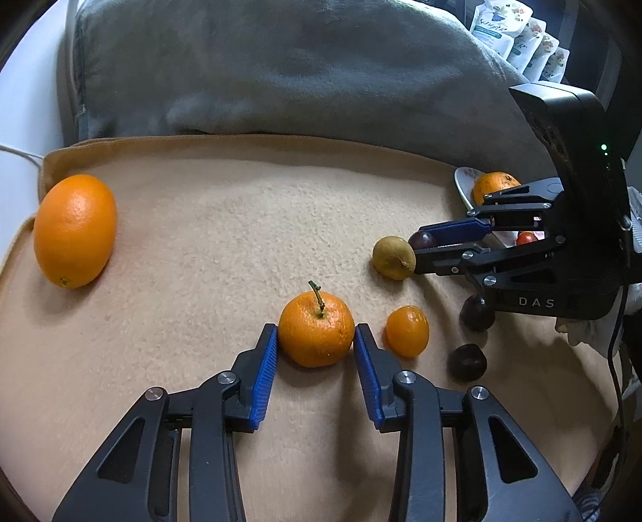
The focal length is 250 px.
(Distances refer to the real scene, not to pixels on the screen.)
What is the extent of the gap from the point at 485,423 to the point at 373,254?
0.393 feet

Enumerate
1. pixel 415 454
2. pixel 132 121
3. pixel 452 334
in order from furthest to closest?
pixel 132 121, pixel 452 334, pixel 415 454

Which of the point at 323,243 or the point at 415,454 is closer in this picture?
the point at 415,454

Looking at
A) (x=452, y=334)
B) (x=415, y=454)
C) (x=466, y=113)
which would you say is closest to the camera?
(x=415, y=454)

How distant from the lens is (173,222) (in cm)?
14.8

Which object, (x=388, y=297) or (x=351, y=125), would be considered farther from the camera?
(x=351, y=125)

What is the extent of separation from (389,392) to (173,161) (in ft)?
0.759

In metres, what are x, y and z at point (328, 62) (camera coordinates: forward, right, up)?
(0.158, 0.007, 0.165)

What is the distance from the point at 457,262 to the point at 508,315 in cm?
9.4

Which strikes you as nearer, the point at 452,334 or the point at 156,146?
the point at 452,334

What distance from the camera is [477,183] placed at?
0.770 feet

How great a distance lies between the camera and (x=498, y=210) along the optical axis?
0.144 m

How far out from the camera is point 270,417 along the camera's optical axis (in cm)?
9.6

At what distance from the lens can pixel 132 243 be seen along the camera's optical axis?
13.1cm

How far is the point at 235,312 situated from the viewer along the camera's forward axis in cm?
12.4

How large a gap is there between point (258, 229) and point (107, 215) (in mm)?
104

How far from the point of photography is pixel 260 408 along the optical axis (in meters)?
0.072

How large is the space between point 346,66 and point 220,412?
0.789 feet

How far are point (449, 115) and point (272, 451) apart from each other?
0.306 meters

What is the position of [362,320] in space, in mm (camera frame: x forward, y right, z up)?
(138, 24, -34)

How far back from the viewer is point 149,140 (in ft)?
0.563

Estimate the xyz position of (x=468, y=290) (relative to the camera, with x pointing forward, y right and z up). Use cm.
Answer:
(17.1, 11.7, -2.2)

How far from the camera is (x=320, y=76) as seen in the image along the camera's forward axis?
165 mm
